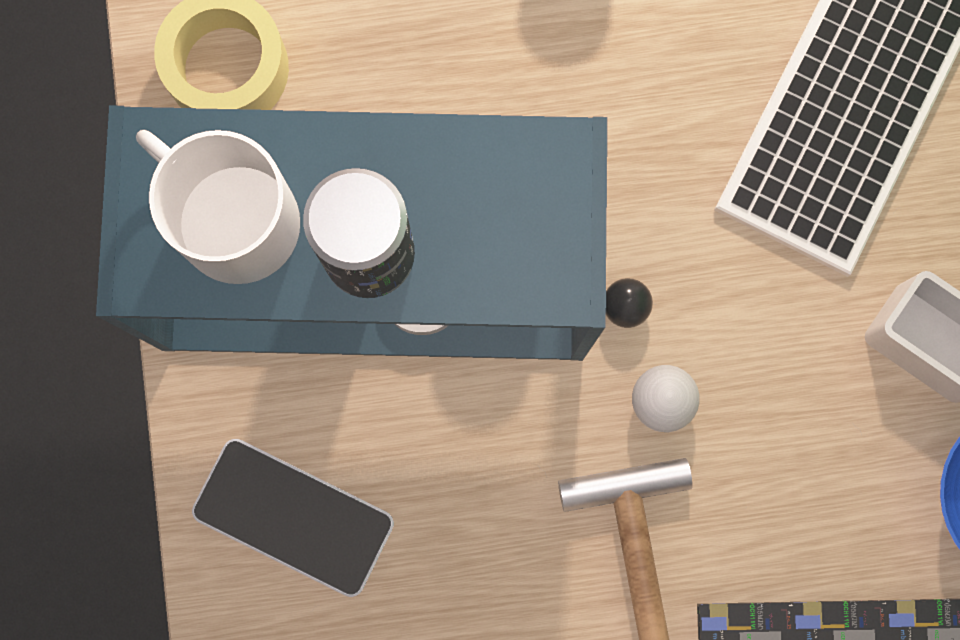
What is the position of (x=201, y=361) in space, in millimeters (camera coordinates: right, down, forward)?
(-241, 36, 1197)

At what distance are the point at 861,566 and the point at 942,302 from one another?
0.23 metres

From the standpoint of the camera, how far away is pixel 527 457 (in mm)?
1186

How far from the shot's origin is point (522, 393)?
3.916 feet

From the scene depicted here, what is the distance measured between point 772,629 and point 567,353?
0.29 meters

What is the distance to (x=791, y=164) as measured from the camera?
120.6 centimetres

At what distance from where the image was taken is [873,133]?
121.3cm

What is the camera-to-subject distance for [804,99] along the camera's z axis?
1.22 m

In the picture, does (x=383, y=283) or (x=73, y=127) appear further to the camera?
(x=73, y=127)

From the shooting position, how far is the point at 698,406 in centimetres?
115.9

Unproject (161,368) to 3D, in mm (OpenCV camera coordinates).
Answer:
(-276, 42, 1196)

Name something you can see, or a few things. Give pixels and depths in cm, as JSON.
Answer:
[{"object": "can", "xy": [360, 232], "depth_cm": 87.3}, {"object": "hammer", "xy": [633, 527], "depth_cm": 115.3}]

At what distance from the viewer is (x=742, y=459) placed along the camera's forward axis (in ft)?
3.89

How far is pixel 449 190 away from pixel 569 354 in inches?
9.61

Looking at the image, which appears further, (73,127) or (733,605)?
(73,127)

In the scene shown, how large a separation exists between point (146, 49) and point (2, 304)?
35.07 inches

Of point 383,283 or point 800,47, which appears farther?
point 800,47

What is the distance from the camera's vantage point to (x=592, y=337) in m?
1.04
